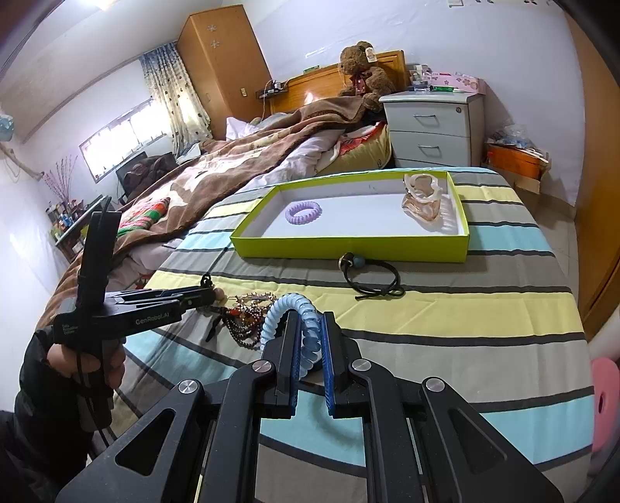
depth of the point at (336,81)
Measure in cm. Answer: 133.7 cm
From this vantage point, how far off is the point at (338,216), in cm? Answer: 31.9 cm
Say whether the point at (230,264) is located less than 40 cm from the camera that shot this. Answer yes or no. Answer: yes
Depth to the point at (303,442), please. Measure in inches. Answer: 5.0 in
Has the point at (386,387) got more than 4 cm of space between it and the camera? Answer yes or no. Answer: yes
